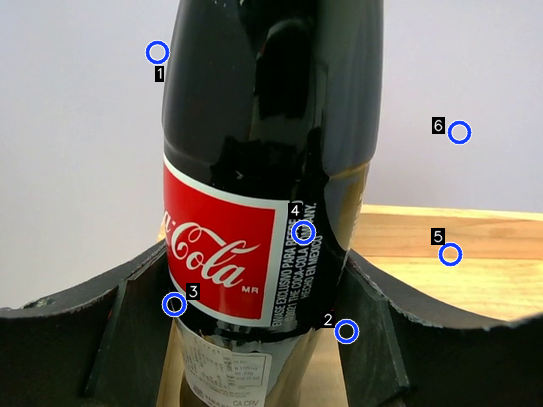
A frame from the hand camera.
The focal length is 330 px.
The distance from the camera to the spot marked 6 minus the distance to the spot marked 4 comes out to 29.3cm.
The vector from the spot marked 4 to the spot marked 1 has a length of 29.1cm.
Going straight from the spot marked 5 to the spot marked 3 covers 30.2cm.
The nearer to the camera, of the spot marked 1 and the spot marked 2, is the spot marked 2.
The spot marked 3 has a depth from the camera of 11.6cm.
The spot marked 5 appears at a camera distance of 32.9cm.
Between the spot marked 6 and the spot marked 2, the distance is 35.4cm.
